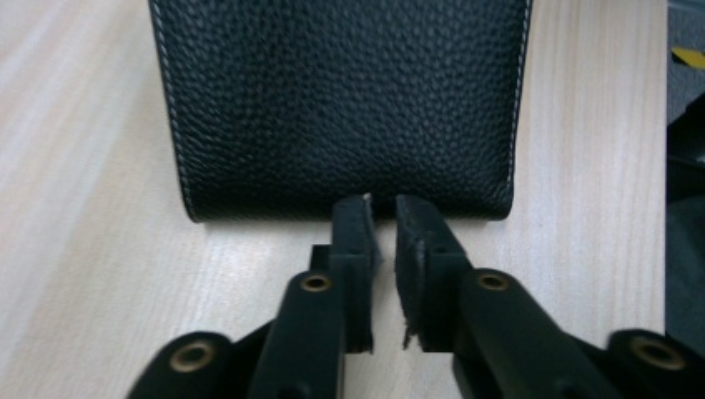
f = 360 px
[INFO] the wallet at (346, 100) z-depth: 11 centimeters
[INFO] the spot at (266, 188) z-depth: 10 centimeters
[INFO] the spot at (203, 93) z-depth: 9 centimeters
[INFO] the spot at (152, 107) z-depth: 13 centimeters
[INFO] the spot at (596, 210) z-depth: 13 centimeters
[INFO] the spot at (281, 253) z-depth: 12 centimeters
